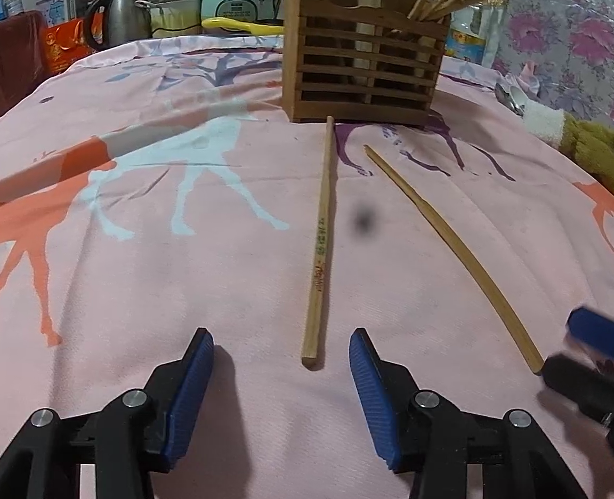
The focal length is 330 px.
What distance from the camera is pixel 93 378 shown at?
0.100m

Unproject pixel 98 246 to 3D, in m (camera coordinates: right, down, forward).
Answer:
(-0.110, -0.002, 0.149)

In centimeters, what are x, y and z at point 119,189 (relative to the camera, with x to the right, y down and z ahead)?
(-12.1, -4.0, 18.5)

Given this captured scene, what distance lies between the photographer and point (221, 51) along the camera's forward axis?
18.80 inches

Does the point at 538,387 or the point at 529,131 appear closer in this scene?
the point at 538,387

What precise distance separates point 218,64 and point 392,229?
1.247 feet

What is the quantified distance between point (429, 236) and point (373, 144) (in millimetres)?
108

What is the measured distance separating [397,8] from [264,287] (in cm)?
30.7

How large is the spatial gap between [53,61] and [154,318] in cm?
213.9

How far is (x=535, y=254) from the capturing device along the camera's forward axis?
185mm

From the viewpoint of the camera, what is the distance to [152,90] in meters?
0.319

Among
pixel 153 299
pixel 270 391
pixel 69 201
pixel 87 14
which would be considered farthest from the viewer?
pixel 87 14

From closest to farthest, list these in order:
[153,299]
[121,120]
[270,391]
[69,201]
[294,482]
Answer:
[294,482]
[270,391]
[153,299]
[69,201]
[121,120]

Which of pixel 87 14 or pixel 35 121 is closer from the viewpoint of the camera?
pixel 35 121

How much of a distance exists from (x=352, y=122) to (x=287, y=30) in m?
0.109

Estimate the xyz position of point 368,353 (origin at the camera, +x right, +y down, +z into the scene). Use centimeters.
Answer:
(2.0, 3.4, 10.3)

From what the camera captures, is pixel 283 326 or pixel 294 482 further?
pixel 283 326

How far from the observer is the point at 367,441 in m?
0.100

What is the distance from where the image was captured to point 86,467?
0.244 feet

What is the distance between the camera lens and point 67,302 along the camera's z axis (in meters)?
0.122

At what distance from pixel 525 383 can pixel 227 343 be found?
5.42 inches

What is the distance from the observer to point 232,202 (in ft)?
0.613

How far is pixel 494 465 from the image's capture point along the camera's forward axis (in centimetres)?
5.8
